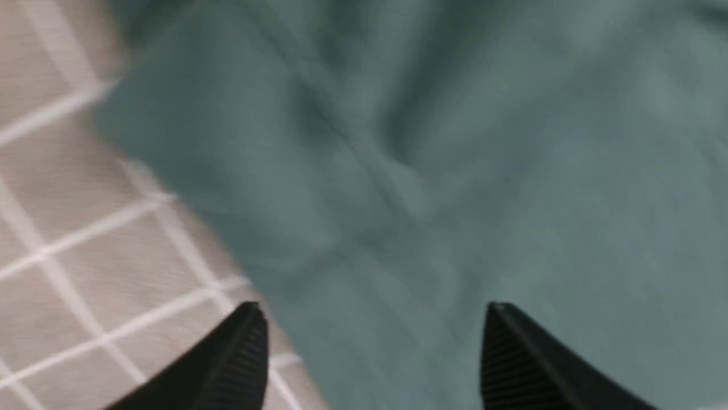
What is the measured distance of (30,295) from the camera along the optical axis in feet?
0.59

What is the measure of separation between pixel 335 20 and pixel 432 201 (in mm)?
65

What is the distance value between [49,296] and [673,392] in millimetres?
242

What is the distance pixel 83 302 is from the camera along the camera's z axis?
182 millimetres

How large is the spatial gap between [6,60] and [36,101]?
0.01 metres

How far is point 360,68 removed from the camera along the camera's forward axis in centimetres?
15.0

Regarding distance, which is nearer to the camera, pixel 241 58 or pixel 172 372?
pixel 172 372

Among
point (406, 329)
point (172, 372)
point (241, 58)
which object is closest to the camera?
point (172, 372)

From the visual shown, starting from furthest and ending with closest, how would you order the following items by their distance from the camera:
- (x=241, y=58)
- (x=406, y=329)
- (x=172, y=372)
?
(x=406, y=329), (x=241, y=58), (x=172, y=372)

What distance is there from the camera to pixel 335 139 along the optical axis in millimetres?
159

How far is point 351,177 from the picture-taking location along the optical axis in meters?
0.16

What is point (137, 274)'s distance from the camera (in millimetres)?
178

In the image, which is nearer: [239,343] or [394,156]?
[239,343]

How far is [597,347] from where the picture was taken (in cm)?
20.0

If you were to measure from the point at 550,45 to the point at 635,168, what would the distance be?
5.3cm

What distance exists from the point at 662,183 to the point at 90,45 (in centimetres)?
18.1

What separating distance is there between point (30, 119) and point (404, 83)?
0.362 feet

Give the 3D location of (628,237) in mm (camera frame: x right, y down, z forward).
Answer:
(91, 9, 180)

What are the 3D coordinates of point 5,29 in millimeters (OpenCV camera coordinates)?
(-99, -50, 140)

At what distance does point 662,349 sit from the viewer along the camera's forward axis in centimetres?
20.1

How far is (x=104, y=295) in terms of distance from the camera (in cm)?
18.2

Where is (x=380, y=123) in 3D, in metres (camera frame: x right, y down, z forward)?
(0.004, -0.027, 0.158)

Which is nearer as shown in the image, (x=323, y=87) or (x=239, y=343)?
(x=239, y=343)
